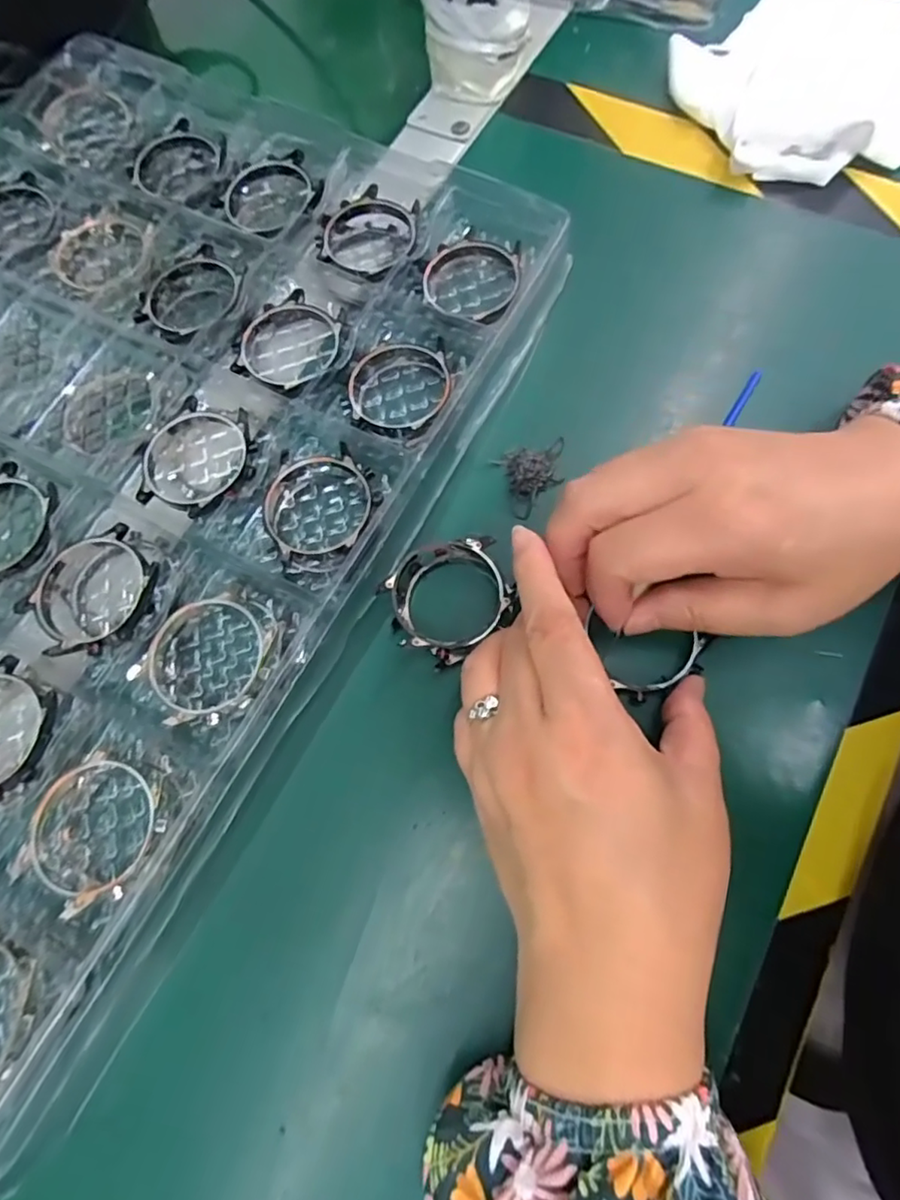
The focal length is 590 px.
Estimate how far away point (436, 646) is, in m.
0.24
